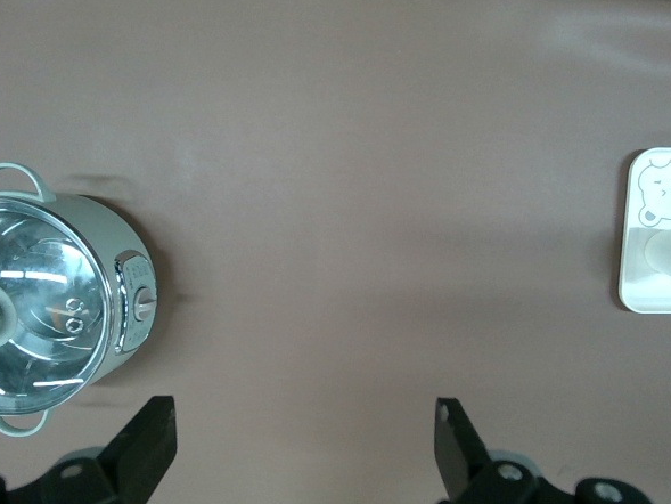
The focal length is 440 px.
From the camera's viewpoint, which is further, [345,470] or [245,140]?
[345,470]

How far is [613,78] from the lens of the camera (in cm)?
57.6

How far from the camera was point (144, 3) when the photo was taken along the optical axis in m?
0.564

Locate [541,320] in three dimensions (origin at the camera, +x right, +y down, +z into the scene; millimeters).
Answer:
(286, 96, 611)

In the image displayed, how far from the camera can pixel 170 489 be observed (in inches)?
25.12

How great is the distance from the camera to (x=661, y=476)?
0.636m

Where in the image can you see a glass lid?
[44, 307]

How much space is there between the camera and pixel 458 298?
60.7 centimetres

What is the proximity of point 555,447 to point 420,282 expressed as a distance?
314 mm

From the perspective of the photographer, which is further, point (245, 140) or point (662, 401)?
point (662, 401)

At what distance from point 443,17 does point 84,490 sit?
62.1 centimetres

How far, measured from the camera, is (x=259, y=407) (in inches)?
24.57

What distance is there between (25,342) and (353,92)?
1.741ft

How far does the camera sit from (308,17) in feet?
1.860

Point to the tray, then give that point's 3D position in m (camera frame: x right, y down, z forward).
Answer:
(655, 298), at (0.437, 0.063, 0.600)

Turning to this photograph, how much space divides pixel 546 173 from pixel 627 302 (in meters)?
0.209

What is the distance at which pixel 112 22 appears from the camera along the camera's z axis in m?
0.566

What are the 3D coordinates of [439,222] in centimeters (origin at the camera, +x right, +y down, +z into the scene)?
(14.0, -3.9, 59.6)

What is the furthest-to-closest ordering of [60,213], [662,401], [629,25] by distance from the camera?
[662,401], [629,25], [60,213]
